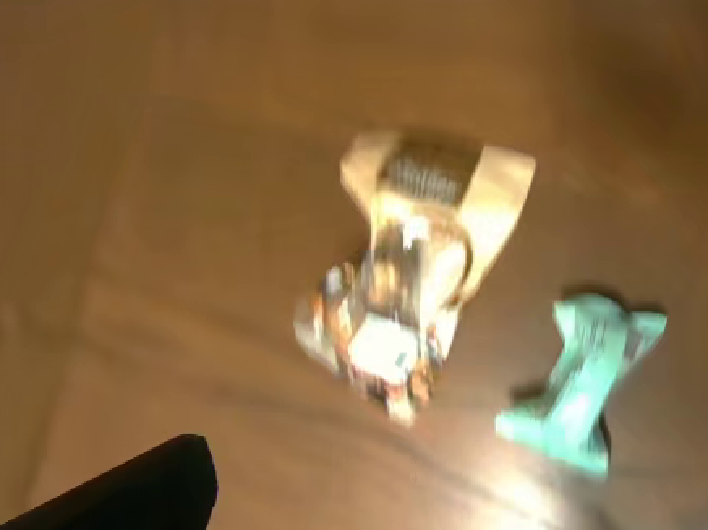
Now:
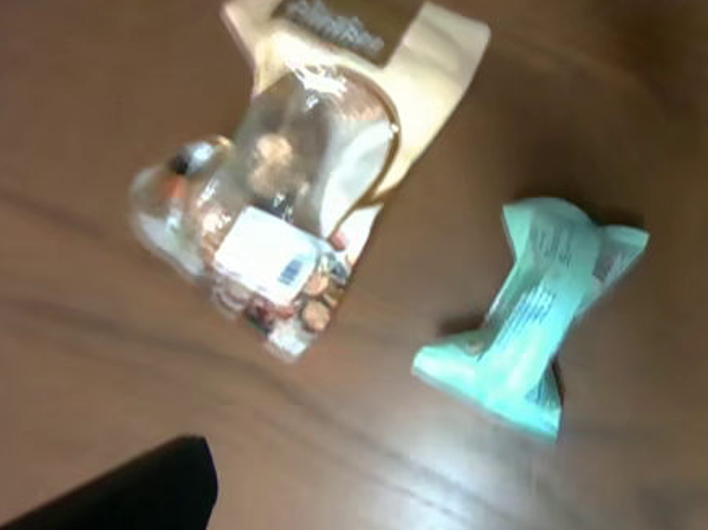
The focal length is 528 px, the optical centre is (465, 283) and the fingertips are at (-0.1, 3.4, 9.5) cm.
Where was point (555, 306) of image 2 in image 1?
[596, 381]
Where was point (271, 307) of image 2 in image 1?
[389, 386]
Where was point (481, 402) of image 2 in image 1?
[547, 453]
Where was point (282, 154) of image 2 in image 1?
[390, 277]
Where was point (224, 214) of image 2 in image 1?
[352, 322]
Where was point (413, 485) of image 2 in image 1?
[499, 514]
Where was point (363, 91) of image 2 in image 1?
[445, 225]
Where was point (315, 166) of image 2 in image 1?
[413, 283]
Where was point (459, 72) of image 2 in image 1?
[514, 198]
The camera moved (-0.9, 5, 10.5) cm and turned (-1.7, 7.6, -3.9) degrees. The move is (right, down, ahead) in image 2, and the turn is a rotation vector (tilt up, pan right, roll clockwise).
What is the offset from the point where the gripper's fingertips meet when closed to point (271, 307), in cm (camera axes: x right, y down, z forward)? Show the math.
In image 1: (389, 386)
Lens distortion: small
With the camera's turn undone = (389, 386) rotated by (1.7, -7.6, 3.9) degrees = (310, 365)
Disparity in y = 365 - 307 = 58 px
Pixels from centre = 365 - 283 = 82 px
Depth = (focal length * move down - pixels from centre * move ahead) / disparity = (528 * 5 - 82 * 10.5) / 58 = (2640 - 861) / 58 = 1779 / 58 = 30.7 cm
Right of the camera = (x - centre x) * depth / focal length = (271 - 465) * 30.7 / 528 = -11.3 cm
Down from the camera = (y - centre y) * depth / focal length = (307 - 283) * 30.7 / 528 = 1.4 cm
From the fingertips = (right, down, depth) - fingertips = (-11.3, 1.4, 30.7) - (-0.1, 3.4, 9.5) = (-11.2, -2.0, 21.2) cm
If I closed now, would that point be between the fingertips? no
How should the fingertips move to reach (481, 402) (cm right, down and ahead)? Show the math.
In image 1: (547, 453)
Lens distortion: small
With the camera's turn undone = (547, 453) rotated by (1.7, -7.6, 3.9) degrees = (465, 437)
Disparity in y = 437 - 402 = 35 px
Pixels from centre = 437 - 283 = 154 px
Depth = (focal length * move down - pixels from centre * move ahead) / disparity = (528 * 5 - 154 * 10.5) / 35 = (2640 - 1617) / 35 = 1023 / 35 = 29.2 cm
Right of the camera = (x - centre x) * depth / focal length = (481 - 465) * 29.2 / 528 = 0.9 cm
Down from the camera = (y - centre y) * depth / focal length = (402 - 283) * 29.2 / 528 = 6.6 cm
From the fingertips = (right, down, depth) - fingertips = (0.9, 6.6, 29.2) - (-0.1, 3.4, 9.5) = (1.0, 3.2, 19.7) cm
If I closed now, would that point be between the fingertips? no
